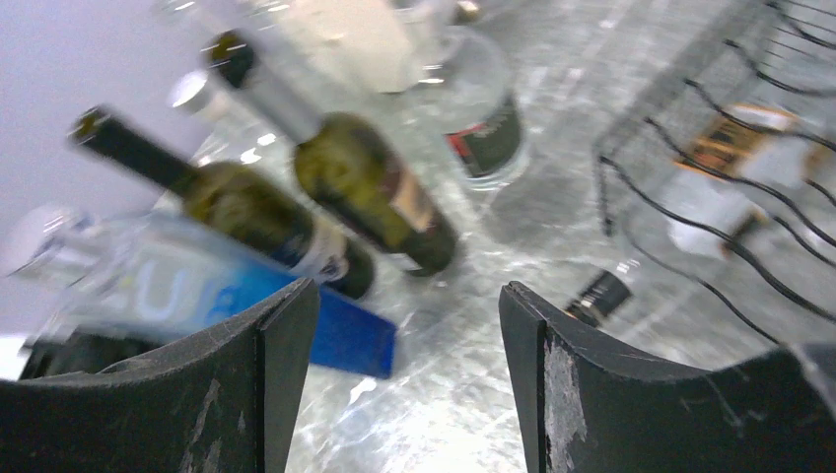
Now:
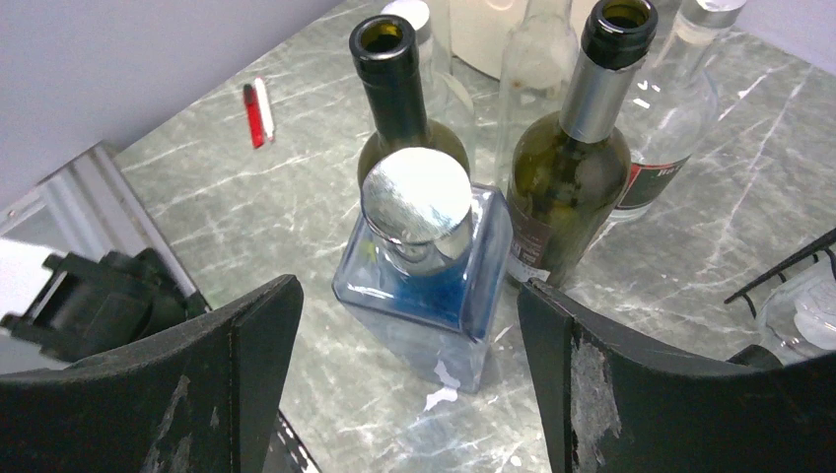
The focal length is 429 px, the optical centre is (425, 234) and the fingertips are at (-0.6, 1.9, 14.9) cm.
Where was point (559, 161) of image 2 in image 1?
[306, 164]
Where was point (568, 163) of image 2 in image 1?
[314, 162]
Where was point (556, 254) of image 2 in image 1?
[383, 235]
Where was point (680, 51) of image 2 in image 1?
[418, 29]
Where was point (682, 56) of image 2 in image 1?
[422, 32]
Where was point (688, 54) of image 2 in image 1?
[424, 29]
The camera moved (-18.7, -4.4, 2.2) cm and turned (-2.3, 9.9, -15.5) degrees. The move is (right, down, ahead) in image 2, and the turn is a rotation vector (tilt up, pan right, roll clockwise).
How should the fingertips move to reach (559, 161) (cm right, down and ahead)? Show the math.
Same point in image 1: (306, 164)
Lens distortion: small
Without the rotation = (306, 164) rotated by (2.3, -9.9, 15.5) degrees = (249, 100)
Disparity in x = 249 − 559 = -310 px
Pixels from centre = 249 − 425 = -176 px
Depth = (focal length × move right − pixels from centre × move ahead) ÷ disparity = (429 × (-18.7) − (-176) × 2.2) ÷ (-310) = (-8022.3 − (-387.2)) ÷ (-310) = -7635.1 ÷ (-310) = 24.6 cm
Right of the camera = (x − centre x) × depth ÷ focal length = (559 − 425) × 24.6 ÷ 429 = 7.7 cm
Down from the camera = (y − centre y) × depth ÷ focal length = (161 − 234) × 24.6 ÷ 429 = -4.2 cm
Offset = (right, down, depth) − fingertips = (7.7, -4.2, 24.6) − (-0.6, 1.9, 14.9) = (8.3, -6.1, 9.7) cm
Would closing now pinch that exact spot? no
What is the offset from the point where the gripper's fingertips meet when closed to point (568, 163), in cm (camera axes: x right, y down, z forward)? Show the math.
Same point in image 1: (314, 162)
Lens distortion: small
Without the rotation = (314, 162) rotated by (2.3, -9.9, 15.5) degrees = (258, 100)
Disparity in x = 258 − 568 = -310 px
Pixels from centre = 258 − 425 = -167 px
Depth = (focal length × move right − pixels from centre × move ahead) ÷ disparity = (429 × (-18.7) − (-167) × 2.2) ÷ (-310) = (-8022.3 − (-367.4)) ÷ (-310) = -7654.9 ÷ (-310) = 24.7 cm
Right of the camera = (x − centre x) × depth ÷ focal length = (568 − 425) × 24.7 ÷ 429 = 8.2 cm
Down from the camera = (y − centre y) × depth ÷ focal length = (163 − 234) × 24.7 ÷ 429 = -4.1 cm
Offset = (right, down, depth) − fingertips = (8.2, -4.1, 24.7) − (-0.6, 1.9, 14.9) = (8.8, -6.0, 9.8) cm
Would closing now pinch that exact spot? no
